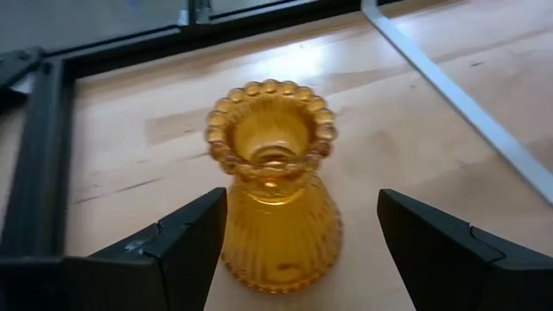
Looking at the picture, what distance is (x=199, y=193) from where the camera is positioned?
171 millimetres

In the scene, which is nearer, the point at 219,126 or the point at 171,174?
the point at 219,126

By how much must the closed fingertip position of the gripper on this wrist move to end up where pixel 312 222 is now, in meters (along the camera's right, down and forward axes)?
(0.005, 0.011, 0.019)

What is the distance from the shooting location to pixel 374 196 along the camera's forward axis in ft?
0.55

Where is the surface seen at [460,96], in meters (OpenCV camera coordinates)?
(0.138, -0.046, 0.209)

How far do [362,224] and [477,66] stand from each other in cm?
17.8

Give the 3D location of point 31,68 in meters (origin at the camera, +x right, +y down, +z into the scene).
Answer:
(-0.184, -0.067, 0.206)

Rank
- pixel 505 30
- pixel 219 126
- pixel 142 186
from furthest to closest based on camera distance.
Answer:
pixel 505 30
pixel 142 186
pixel 219 126

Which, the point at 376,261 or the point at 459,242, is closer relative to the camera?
the point at 459,242

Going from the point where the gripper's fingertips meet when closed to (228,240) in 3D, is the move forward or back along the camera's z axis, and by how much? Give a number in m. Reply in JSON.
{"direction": "forward", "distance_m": 0.030}

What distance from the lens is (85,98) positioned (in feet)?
0.71

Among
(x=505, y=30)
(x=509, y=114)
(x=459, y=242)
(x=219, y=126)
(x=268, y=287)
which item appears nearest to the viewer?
(x=459, y=242)

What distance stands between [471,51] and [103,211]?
308 mm

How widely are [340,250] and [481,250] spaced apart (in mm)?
94

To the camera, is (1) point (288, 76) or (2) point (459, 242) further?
(1) point (288, 76)

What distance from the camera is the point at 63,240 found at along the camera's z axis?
0.15m

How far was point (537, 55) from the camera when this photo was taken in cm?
23.5

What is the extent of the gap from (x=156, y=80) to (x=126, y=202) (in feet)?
0.35

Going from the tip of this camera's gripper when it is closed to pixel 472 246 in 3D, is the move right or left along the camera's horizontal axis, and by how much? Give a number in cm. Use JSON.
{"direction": "right", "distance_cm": 3.4}

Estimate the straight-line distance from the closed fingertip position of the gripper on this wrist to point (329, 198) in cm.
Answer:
5.2

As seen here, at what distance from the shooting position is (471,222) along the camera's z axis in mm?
157

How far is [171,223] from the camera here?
0.08 m

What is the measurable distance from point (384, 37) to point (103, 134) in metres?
0.25

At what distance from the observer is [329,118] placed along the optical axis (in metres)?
0.09

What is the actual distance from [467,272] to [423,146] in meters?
0.14

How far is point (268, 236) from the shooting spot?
123 mm

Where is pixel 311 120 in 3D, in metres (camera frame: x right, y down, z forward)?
(0.010, -0.012, 0.088)
